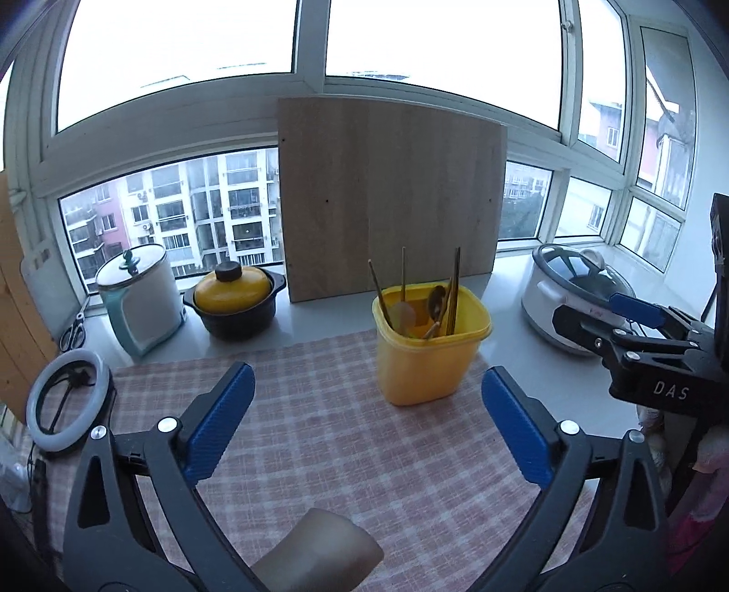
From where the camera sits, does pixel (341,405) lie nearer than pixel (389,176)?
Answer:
yes
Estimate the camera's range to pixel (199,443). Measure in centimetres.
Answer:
around 6.5 centimeters
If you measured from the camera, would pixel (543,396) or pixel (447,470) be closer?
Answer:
pixel (447,470)
